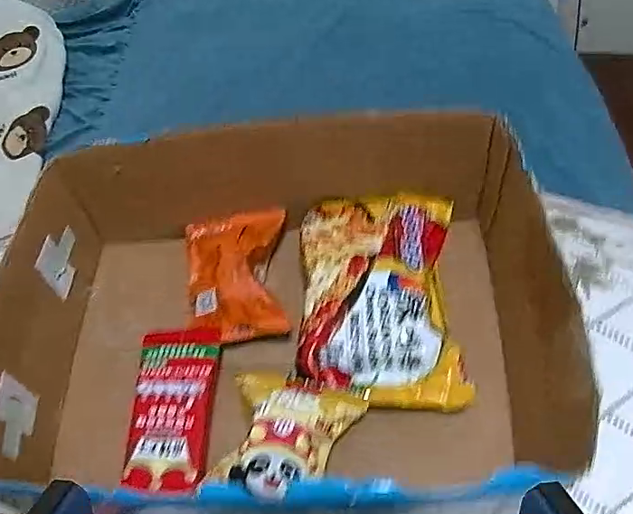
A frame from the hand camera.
How far off is the spot at (152, 294) from whoever took this picture? I need it in metres. Just the number. Answer: 0.423
distance camera the spot at (9, 32)
I need it in metres. Just the number. Answer: 1.245
depth of the spot at (118, 185)
I need it in metres. Just the number. Answer: 0.409
Which one is deeper in the image, the spot at (284, 413) or the spot at (270, 87)? Answer: spot at (270, 87)
Who's closer to the camera, the spot at (493, 145) or the spot at (292, 60)? Answer: spot at (493, 145)
How far are the spot at (493, 145) and the spot at (118, 185) from each other? I need it in metres. Just the number. Answer: 0.277
How far off is the spot at (284, 413) from the spot at (292, 60)? I need it in metres. Just the number. Answer: 1.004
